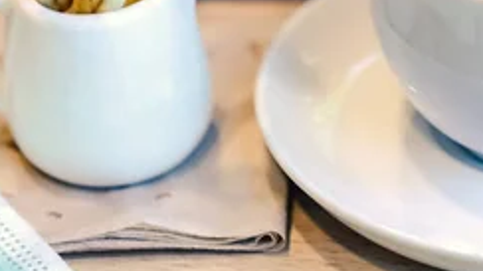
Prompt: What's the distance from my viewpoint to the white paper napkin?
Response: 52.7 cm

